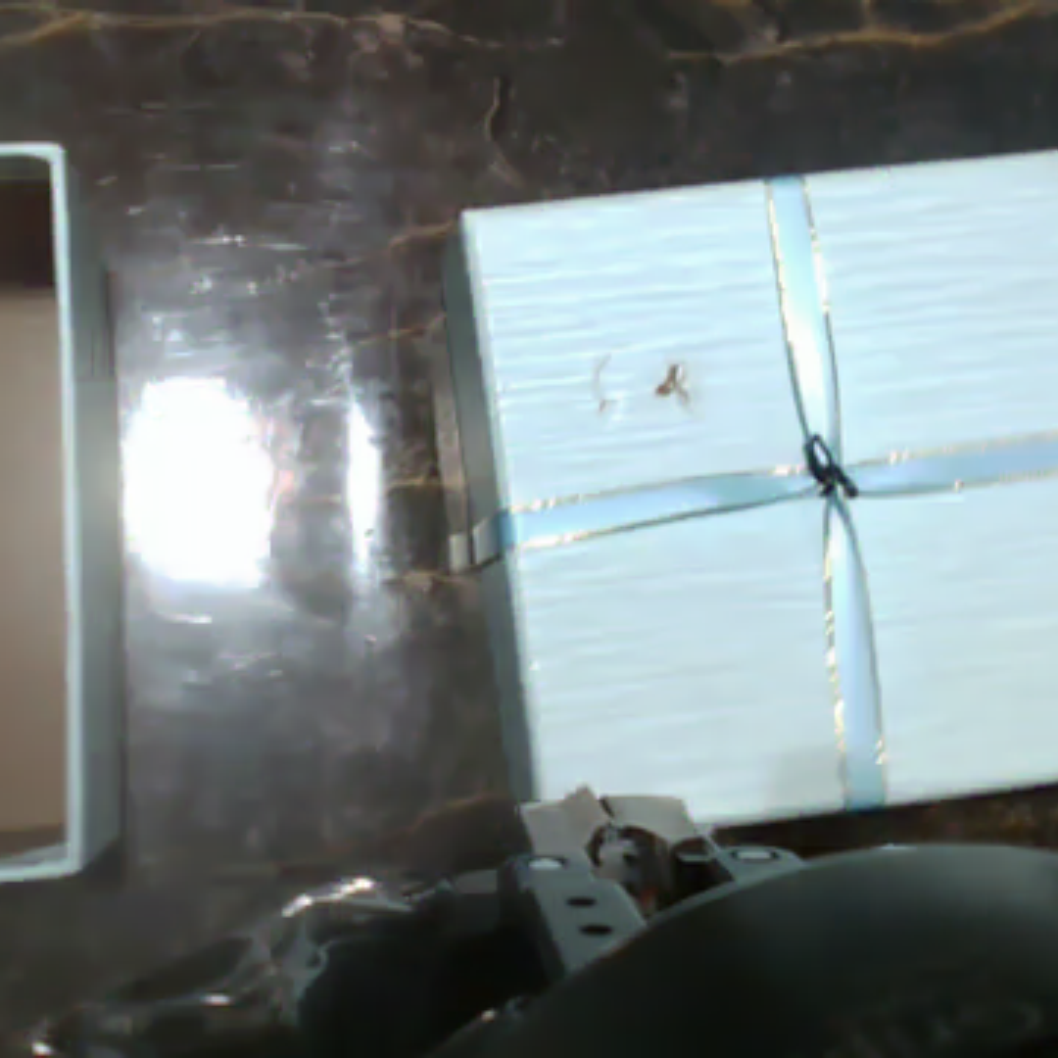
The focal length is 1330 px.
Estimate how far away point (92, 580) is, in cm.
29.0
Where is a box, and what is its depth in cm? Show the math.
Pixel: (786, 456)
Opposite edges: (760, 182), (829, 810)
Size in the image = sqrt((829 - 760)^2 + (810 - 182)^2) = 632 px
True size ≈ 14.5 cm
Distance = focal length * true size / size in the image = 1330 * 14.5 / 632 = 30.5 cm
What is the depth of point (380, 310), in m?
0.339
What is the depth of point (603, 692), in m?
0.301
